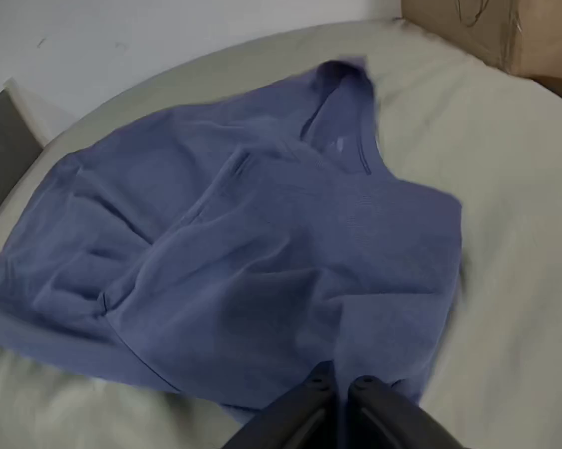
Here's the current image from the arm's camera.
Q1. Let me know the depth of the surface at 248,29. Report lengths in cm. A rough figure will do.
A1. It's roughly 75 centimeters from the lens.

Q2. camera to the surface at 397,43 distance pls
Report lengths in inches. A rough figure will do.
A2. Its depth is about 17 inches.

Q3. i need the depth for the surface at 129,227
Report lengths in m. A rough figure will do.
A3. Close to 0.23 meters.

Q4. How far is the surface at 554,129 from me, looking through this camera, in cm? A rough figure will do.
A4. The surface at 554,129 sits about 17 centimeters away.

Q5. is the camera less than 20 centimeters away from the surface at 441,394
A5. Yes

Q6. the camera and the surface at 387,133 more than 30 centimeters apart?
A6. No

